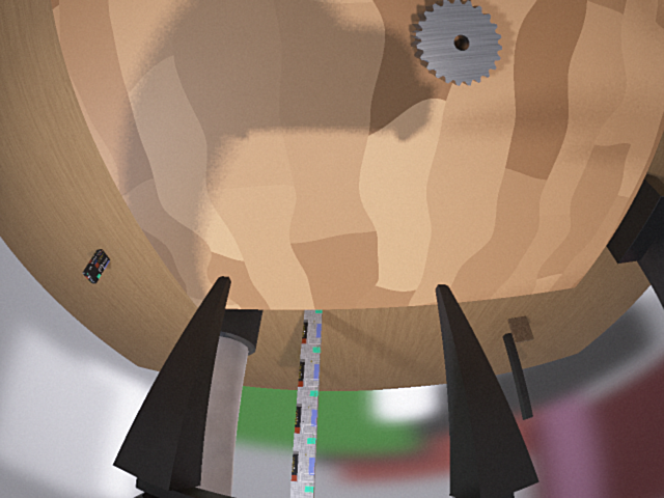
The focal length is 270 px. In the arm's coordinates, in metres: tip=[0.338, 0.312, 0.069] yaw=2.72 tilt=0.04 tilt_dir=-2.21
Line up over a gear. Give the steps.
Gear: at (470, 45)
Where the gripper would land: (336, 171)
Error right in the picture ≈ 0.072 m
Error up in the picture ≈ 0.103 m
Picture right, in the arm's axes = (cos(yaw), sin(yaw)) = (cos(2.72), sin(2.72)) = (-0.912, 0.409)
Picture up, in the arm's axes = (-sin(yaw), cos(yaw)) = (-0.409, -0.912)
Move = error right * picture right + error up * picture up = 0.072 * (-0.912, 0.409) + 0.103 * (-0.409, -0.912) = (-0.108, -0.064) m
New position = tip + move = (0.338, 0.312) + (-0.108, -0.064) = (0.230, 0.248) m
Distance to move = sqrt((-0.108)^2 + (-0.064)^2) = 0.126 m
Already lined up (within 0.02 m)? 0.126 >= 0.02, so no
